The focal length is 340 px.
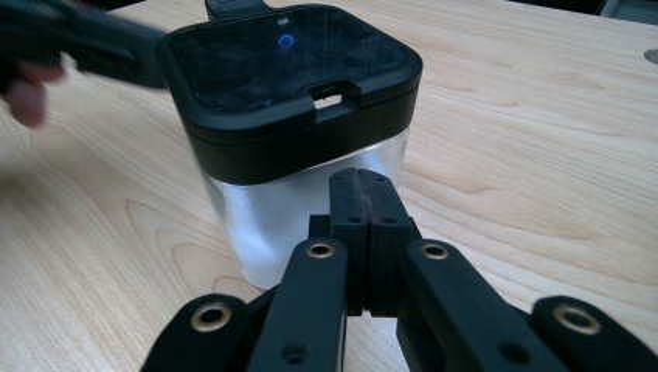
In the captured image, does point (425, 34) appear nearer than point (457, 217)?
No

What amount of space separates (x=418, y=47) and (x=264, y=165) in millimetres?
274

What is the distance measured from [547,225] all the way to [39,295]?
233 mm

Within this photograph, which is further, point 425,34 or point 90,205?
point 425,34

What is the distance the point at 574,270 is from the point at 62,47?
22.9 centimetres

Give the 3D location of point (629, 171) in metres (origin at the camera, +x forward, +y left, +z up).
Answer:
(0.191, -0.171, 0.008)

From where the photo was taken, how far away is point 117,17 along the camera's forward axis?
13.6 cm

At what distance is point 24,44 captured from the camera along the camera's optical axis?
0.395ft

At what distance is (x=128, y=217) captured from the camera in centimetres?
17.3

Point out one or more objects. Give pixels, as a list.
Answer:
- clear wall (280, 217)

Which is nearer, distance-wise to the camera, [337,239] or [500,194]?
[337,239]

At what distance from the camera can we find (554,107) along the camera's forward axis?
238 mm

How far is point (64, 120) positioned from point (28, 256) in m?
0.126

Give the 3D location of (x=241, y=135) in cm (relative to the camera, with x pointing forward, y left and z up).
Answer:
(8.3, 2.1, 1.2)

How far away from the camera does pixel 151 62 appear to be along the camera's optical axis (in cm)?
14.1

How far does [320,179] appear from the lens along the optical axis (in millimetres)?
90

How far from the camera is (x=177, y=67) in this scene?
4.06 inches

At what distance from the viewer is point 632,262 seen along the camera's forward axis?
149 millimetres
